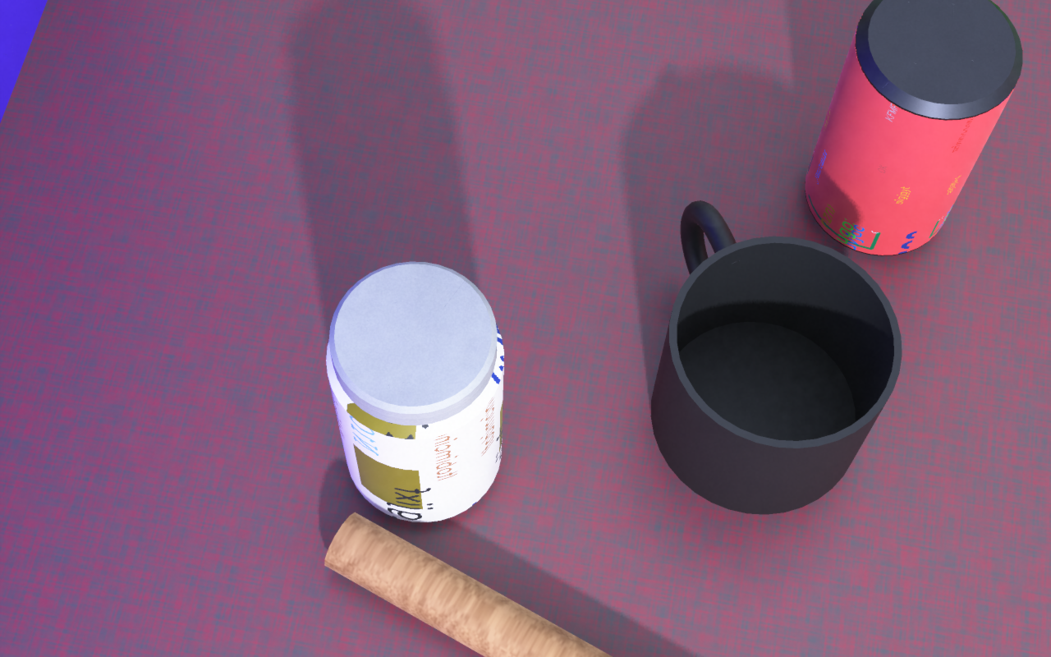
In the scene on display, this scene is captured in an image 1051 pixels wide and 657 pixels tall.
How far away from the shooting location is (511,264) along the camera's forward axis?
2.410 feet

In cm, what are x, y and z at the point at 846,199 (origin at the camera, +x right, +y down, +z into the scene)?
(13.9, -5.6, 70.7)

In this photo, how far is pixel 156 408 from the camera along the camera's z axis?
27.61 inches

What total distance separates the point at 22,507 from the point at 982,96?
422mm

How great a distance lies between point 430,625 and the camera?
2.133 feet

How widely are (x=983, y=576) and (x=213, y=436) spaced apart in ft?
1.075

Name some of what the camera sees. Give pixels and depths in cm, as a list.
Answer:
- jar [418, 389]: 57.8 cm
- mug [769, 367]: 71.1 cm

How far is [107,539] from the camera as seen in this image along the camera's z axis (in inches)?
26.63

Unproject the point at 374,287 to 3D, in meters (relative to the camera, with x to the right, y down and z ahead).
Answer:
(-0.055, -0.015, 0.594)

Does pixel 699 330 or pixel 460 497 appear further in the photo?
pixel 699 330

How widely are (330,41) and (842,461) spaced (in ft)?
1.043

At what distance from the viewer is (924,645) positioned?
0.665 metres

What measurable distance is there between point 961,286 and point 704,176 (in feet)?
0.412

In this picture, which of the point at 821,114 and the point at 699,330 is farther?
the point at 821,114

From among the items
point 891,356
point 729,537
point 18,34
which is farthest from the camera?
point 18,34

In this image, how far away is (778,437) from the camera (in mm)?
698

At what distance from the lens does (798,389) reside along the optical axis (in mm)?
707

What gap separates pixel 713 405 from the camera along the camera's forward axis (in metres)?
0.703
